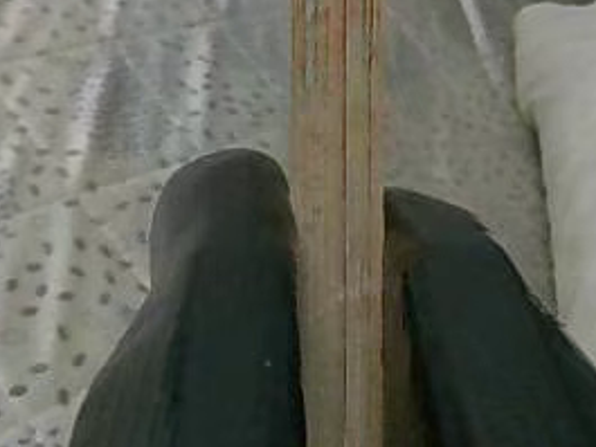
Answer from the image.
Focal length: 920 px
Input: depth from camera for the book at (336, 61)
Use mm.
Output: 85 mm
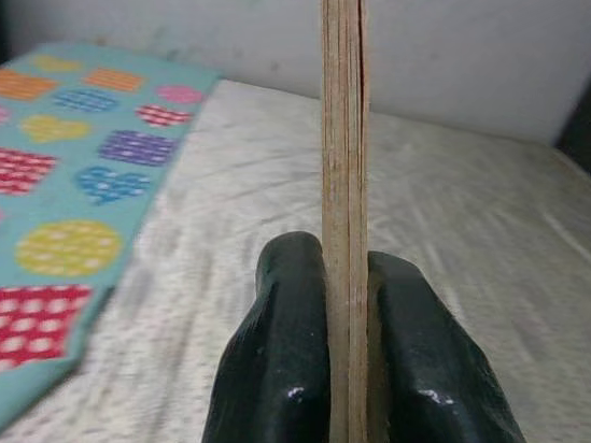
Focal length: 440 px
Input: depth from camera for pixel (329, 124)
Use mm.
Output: 96 mm
